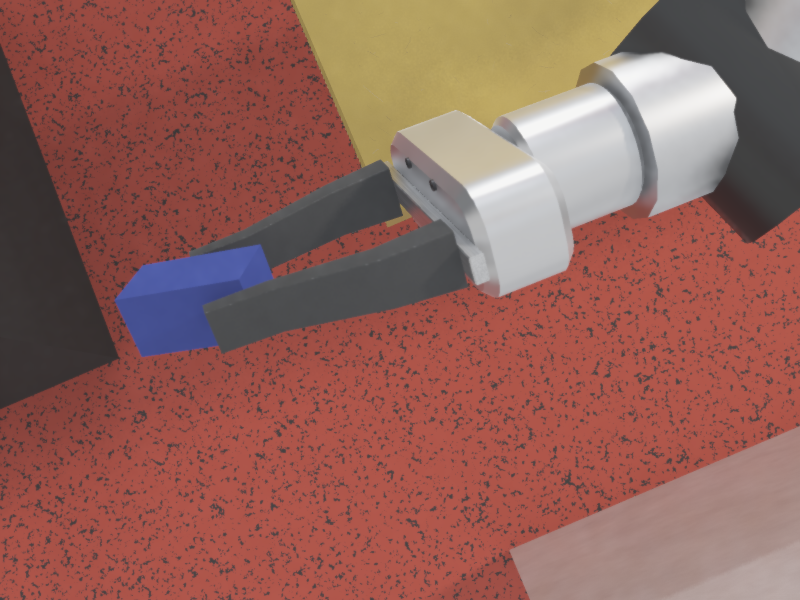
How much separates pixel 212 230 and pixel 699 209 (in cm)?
69.8

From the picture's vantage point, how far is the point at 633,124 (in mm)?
392

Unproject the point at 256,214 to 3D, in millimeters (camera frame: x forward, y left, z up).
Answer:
(1359, 209, 124)

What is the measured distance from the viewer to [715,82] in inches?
15.24

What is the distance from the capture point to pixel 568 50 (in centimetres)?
56.1

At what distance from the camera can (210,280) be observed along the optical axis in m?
0.371

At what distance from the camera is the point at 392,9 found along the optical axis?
22.48 inches

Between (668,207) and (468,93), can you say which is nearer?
(668,207)

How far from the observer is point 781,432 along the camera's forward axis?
50.33 inches

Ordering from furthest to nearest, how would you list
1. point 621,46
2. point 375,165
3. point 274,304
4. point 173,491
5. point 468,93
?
point 173,491
point 468,93
point 375,165
point 621,46
point 274,304

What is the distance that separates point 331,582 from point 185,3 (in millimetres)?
874

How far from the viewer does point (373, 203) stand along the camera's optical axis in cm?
43.5

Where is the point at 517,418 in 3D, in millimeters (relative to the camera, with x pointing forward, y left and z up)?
(1301, -163, -165)

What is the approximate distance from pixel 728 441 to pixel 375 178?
1.000m

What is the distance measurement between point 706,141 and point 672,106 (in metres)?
0.021

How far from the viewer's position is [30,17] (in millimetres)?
1418

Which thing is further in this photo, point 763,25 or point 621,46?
point 621,46
